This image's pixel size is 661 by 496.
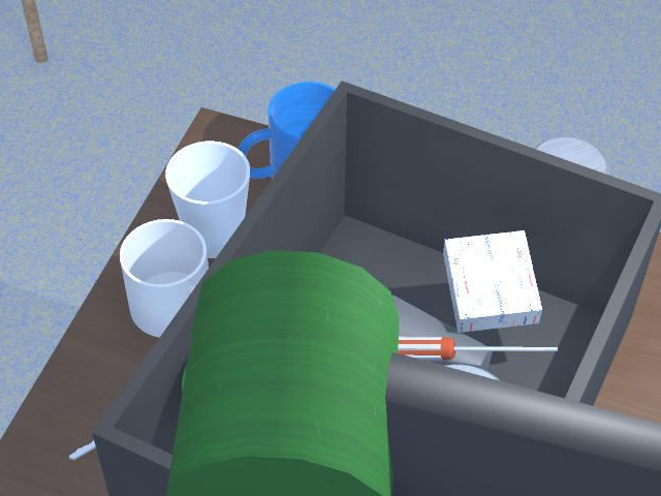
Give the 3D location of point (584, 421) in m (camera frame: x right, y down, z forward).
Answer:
(0.103, 0.071, 0.526)

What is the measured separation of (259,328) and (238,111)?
221.6 centimetres

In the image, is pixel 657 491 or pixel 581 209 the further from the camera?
pixel 581 209

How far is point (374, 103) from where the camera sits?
1.12 metres

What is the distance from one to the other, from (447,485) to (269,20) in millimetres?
2430

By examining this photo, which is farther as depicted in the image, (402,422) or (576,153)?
(576,153)

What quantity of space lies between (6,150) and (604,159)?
5.577 feet

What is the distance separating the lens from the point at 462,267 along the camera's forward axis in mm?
1100

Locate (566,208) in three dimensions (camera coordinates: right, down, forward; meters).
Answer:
(0.202, -0.034, 1.107)

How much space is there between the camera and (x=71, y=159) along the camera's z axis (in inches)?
101.77

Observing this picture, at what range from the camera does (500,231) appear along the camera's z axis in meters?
1.17

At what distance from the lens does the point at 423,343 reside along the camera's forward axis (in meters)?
1.06

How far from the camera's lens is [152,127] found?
264.2 centimetres

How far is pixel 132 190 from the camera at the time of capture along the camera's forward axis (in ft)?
8.31

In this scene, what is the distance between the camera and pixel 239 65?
2758 mm

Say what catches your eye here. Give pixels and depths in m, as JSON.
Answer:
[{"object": "screwdriver", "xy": [447, 348], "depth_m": 1.054}, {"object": "box", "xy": [492, 281], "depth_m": 1.092}, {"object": "mug", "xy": [161, 264], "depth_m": 1.202}, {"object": "cup", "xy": [210, 183], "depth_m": 1.229}]

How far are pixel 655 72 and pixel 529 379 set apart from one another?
1760 mm

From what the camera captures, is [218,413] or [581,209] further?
[581,209]
